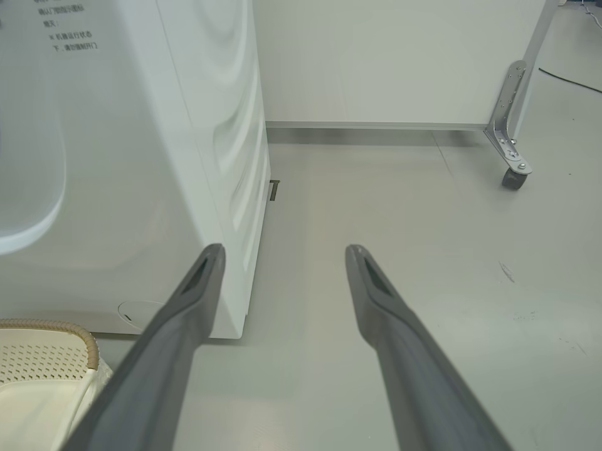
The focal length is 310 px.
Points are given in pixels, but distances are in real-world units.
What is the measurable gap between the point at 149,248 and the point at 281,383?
26.5cm

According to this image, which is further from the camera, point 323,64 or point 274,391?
point 323,64

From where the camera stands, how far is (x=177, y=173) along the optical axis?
0.231 metres

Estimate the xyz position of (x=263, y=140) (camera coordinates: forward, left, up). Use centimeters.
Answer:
(61.9, 7.5, 17.2)

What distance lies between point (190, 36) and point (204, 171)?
113 mm

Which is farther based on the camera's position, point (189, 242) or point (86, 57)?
point (189, 242)

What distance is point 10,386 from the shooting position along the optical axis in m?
0.393

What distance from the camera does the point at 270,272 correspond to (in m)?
0.557

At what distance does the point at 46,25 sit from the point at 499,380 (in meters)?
0.587

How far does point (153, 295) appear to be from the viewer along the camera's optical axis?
1.163 ft

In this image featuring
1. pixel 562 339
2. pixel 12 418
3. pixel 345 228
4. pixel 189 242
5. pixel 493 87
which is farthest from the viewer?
pixel 493 87

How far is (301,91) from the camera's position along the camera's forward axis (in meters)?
0.747

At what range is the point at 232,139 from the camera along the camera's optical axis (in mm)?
380

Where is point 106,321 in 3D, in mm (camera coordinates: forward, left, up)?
(406, 272, -135)

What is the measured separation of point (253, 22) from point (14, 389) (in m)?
0.665

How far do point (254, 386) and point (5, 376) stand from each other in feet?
1.169

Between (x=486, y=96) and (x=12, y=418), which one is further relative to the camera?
(x=486, y=96)

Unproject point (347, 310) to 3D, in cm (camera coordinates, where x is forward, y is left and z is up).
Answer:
(50.3, -7.3, -13.6)

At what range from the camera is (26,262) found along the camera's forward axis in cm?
31.1

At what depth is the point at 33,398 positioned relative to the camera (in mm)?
389

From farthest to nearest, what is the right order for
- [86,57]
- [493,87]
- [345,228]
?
[493,87] > [345,228] > [86,57]

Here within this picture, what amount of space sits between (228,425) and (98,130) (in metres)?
0.373

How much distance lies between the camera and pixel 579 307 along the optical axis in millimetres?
506
